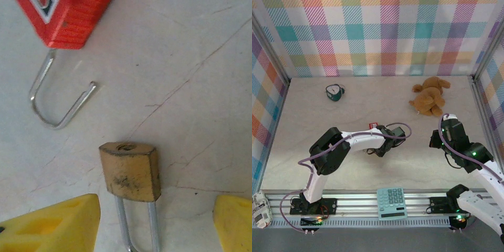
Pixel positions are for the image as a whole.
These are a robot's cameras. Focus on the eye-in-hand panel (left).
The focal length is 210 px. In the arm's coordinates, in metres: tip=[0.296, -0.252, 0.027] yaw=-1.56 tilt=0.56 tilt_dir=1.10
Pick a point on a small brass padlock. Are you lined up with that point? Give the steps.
Small brass padlock: at (130, 171)
Going straight down, the gripper lands at: (168, 194)
Offset right in the image ≈ -0.014 m
Offset up in the image ≈ 0.014 m
Image right, in the arm's axes = (cos(yaw), sin(yaw)) = (cos(-1.56), sin(-1.56)) = (0.011, -1.000)
Image up, in the arm's axes = (-sin(yaw), cos(yaw)) = (1.000, 0.011)
Move = offset right × image right + offset up × image up = -0.014 × (0.011, -1.000) + 0.014 × (1.000, 0.011) = (0.014, 0.014) m
Goal = tip + move = (0.296, -0.252) + (0.014, 0.014) = (0.310, -0.238) m
Distance to move = √(0.014² + 0.014²) = 0.01980 m
Lined up (within 0.02 m)? 0.01980 < 0.02, so yes
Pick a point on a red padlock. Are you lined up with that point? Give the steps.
Red padlock: at (65, 18)
Going straight down, the gripper lands at: (168, 194)
Offset right in the image ≈ -0.040 m
Offset up in the image ≈ 0.081 m
Image right, in the arm's axes = (cos(yaw), sin(yaw)) = (cos(-1.56), sin(-1.56)) = (0.011, -1.000)
Image up, in the arm's axes = (-sin(yaw), cos(yaw)) = (1.000, 0.011)
Move = offset right × image right + offset up × image up = -0.040 × (0.011, -1.000) + 0.081 × (1.000, 0.011) = (0.081, 0.041) m
Goal = tip + move = (0.296, -0.252) + (0.081, 0.041) = (0.377, -0.211) m
Distance to move = √(0.081² + 0.041²) = 0.091 m
Lined up (within 0.02 m)? 0.091 ≥ 0.02, so no
